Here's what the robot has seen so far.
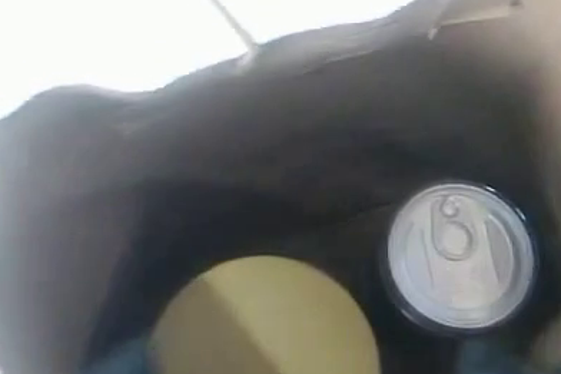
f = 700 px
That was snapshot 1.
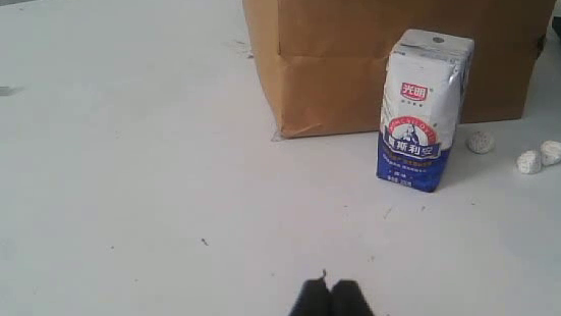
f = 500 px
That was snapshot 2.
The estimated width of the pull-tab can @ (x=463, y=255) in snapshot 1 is 2.8 in.
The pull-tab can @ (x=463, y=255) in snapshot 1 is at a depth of 12.8 in.
